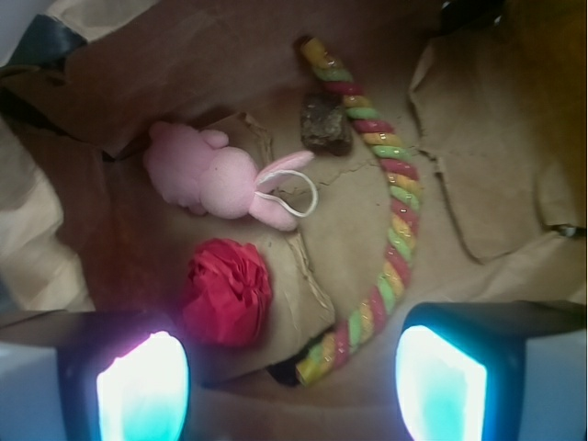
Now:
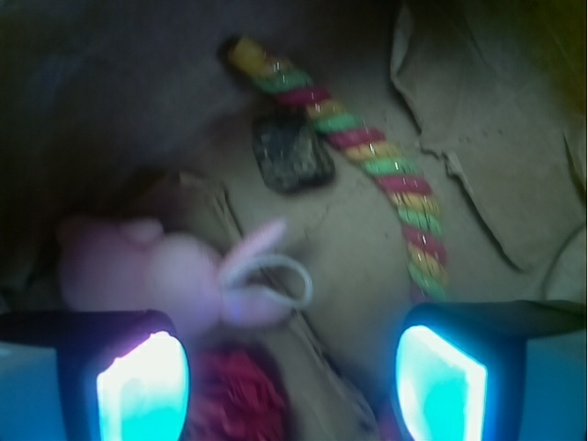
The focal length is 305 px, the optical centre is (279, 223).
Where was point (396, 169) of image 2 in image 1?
[396, 153]
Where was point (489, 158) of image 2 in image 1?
[469, 171]
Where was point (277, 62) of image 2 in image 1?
[332, 61]
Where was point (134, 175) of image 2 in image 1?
[212, 109]
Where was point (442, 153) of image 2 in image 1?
[434, 157]
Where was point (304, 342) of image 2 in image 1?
[297, 259]
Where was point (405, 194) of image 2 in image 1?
[399, 175]
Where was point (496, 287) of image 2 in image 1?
[451, 266]
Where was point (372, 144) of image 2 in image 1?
[384, 134]
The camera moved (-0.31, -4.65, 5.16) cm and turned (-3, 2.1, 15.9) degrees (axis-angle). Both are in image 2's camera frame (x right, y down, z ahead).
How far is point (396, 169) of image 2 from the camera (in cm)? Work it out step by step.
In image 1: (396, 153)
Lens distortion: small
With the camera's turn undone = (396, 153) rotated by (3, -2.1, -15.9) degrees = (359, 109)
Parallax in y = 109 - 169 = -60 px
Pixels from centre = 109 - 223 = -114 px
Depth = (focal length * move down - pixels from centre * move ahead) / parallax = (305 * (-4.65) - (-114) * 5.16) / (-60) = (-1418.25 - (-588.24)) / (-60) = -830.01 / (-60) = 13.8 cm
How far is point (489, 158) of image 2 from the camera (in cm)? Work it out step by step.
In image 1: (469, 171)
Lens distortion: too large to triangulate
Depth by eye ~ 15.6 cm
